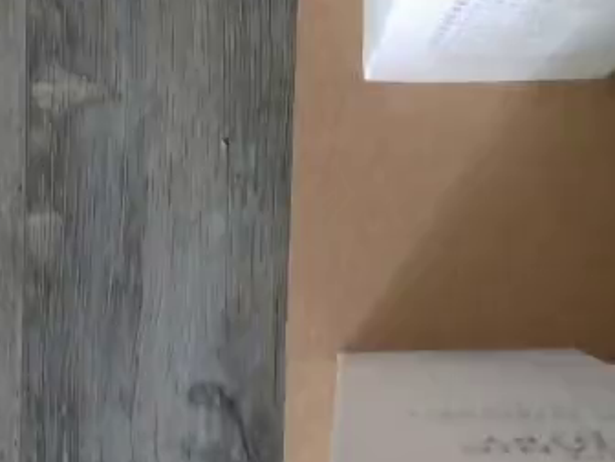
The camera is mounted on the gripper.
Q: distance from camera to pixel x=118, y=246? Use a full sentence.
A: In this image, the depth of pixel x=118, y=246 is roughly 0.377 meters.
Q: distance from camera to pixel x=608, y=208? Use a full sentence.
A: In this image, the depth of pixel x=608, y=208 is roughly 0.304 meters.
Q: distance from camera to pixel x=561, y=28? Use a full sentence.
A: In this image, the depth of pixel x=561, y=28 is roughly 0.216 meters.
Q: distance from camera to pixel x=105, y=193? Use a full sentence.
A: In this image, the depth of pixel x=105, y=193 is roughly 0.377 meters.
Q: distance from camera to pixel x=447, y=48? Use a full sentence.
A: In this image, the depth of pixel x=447, y=48 is roughly 0.245 meters.
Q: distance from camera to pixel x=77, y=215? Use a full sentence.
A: In this image, the depth of pixel x=77, y=215 is roughly 0.377 meters.
